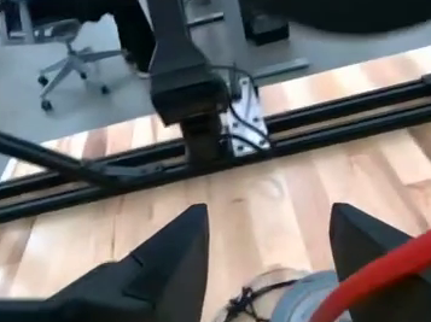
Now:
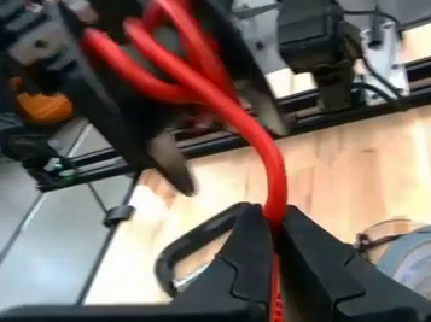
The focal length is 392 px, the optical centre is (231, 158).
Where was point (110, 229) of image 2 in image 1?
out of view
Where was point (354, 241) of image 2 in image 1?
[236, 296]
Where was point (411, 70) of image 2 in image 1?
[270, 123]
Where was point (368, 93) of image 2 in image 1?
[235, 143]
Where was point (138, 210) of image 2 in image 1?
out of view
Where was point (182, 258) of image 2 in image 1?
out of view
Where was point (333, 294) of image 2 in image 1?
on the gripper
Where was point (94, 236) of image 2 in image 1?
out of view
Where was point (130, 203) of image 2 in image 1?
out of view
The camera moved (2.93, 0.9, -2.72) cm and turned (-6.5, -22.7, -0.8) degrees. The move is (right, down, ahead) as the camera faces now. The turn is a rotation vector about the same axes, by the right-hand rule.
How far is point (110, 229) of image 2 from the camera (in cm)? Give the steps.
In image 1: out of view, so can't triangulate
Depth by eye ≈ 62.4 cm
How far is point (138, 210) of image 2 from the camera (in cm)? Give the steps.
In image 1: out of view, so can't triangulate
Depth by eye ≈ 62.4 cm
